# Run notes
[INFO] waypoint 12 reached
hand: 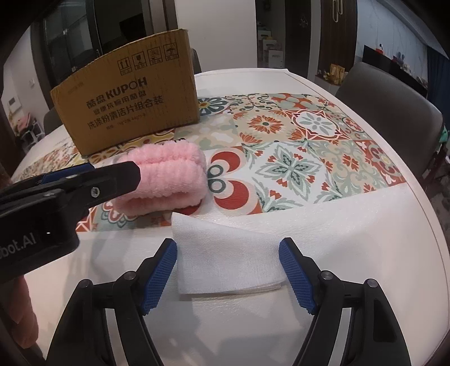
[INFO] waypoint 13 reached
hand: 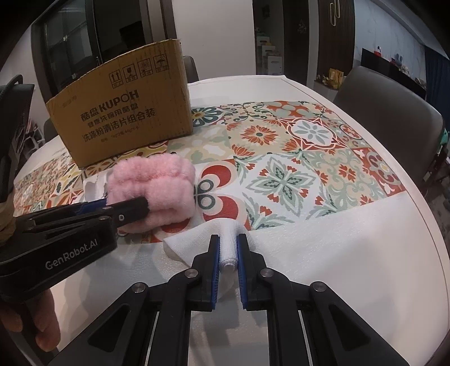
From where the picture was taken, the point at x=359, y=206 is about 14.8 cm away.
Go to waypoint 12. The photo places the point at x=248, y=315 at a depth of 9.9 cm.
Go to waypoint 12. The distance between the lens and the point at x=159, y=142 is 23.2 cm.
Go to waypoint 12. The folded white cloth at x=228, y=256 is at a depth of 12.1 cm.
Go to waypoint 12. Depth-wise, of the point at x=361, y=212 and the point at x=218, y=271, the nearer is the point at x=218, y=271.
